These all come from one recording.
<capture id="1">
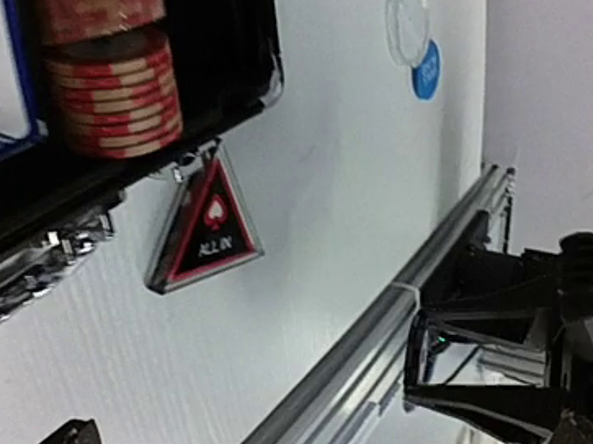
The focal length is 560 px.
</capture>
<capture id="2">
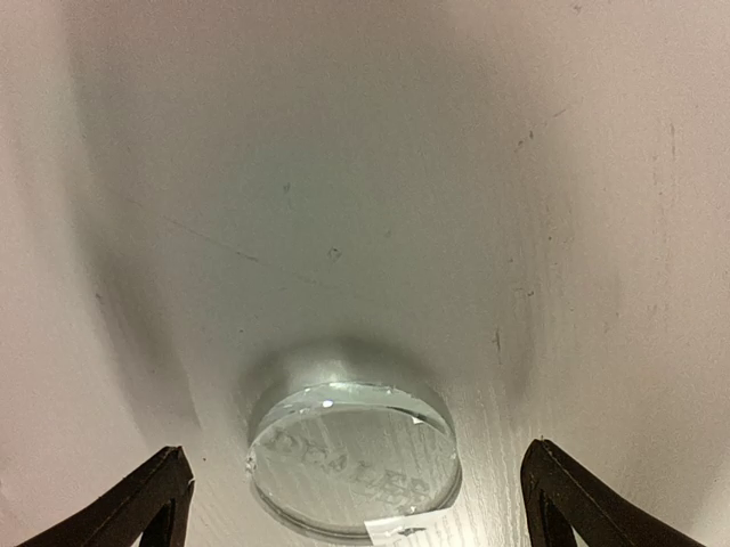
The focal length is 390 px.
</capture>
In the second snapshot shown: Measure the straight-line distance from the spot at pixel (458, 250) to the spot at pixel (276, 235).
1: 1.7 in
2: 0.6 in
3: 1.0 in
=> 1
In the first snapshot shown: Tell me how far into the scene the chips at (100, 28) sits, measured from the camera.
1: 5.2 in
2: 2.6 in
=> 1
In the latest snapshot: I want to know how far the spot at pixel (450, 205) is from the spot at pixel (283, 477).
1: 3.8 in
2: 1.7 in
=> 1
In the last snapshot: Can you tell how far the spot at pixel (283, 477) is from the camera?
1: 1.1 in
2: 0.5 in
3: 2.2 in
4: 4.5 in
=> 4
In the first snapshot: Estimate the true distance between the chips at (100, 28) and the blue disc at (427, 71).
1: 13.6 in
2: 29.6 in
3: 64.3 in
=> 1
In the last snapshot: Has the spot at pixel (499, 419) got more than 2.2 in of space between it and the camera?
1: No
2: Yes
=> 2
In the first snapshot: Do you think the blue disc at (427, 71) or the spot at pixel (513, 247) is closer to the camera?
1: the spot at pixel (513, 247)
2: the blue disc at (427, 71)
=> 2
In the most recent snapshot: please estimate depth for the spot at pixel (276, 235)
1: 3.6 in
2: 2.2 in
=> 1
